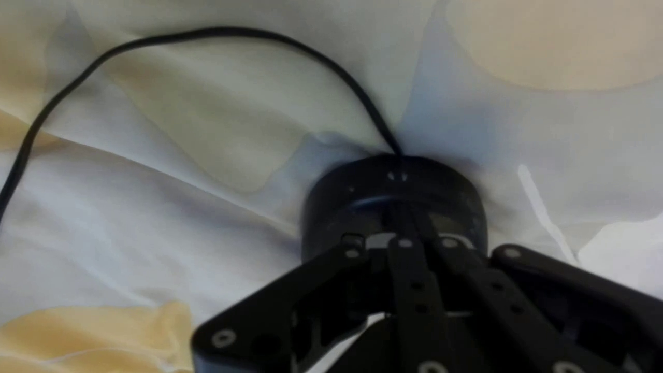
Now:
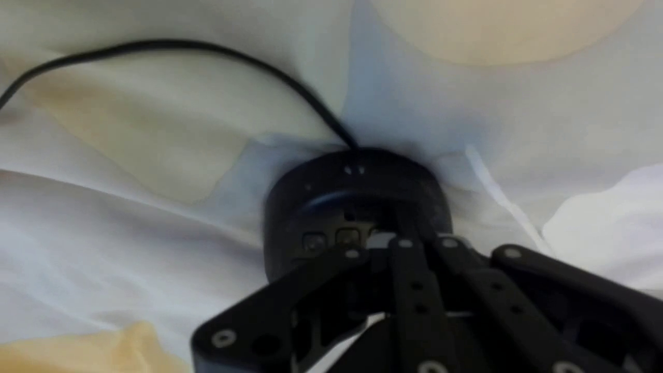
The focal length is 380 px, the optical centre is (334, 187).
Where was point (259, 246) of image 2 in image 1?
[298, 239]
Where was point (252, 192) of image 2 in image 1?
[302, 187]
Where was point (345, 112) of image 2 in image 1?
[402, 122]
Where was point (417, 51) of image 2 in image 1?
[483, 68]
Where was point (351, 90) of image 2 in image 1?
[413, 99]
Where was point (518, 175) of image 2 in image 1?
[563, 197]
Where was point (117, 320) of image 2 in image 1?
[154, 295]
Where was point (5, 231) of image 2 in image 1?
[65, 200]
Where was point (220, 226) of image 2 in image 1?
[266, 216]
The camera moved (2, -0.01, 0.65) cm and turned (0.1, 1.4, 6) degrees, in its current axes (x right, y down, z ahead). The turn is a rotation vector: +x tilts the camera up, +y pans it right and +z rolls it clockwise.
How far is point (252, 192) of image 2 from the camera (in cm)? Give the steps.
Same point in image 1: (302, 187)
Lens distortion: small
Corrected for the turn = (302, 187) rotated by (-0.1, -1.4, -6) degrees = (293, 192)
Shift in x = 293 - 252 = 41 px
Pixels from centre = 293 - 334 = -41 px
Depth = (focal length * move right - pixels from centre * move ahead) / shift = (380 * 2 - (-41) * 0.65) / 41 = (760 - (-26.65)) / 41 = 786.65 / 41 = 19.2 cm
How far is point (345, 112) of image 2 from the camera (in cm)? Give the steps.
Same point in image 1: (402, 122)
Lens distortion: small
Corrected for the turn = (402, 122) rotated by (-0.1, -1.4, -6) degrees = (385, 117)
Shift in x = 385 - 345 = 40 px
Pixels from centre = 385 - 334 = 51 px
Depth = (focal length * move right - pixels from centre * move ahead) / shift = (380 * 2 - 51 * 0.65) / 40 = (760 - 33.15) / 40 = 726.85 / 40 = 18.2 cm
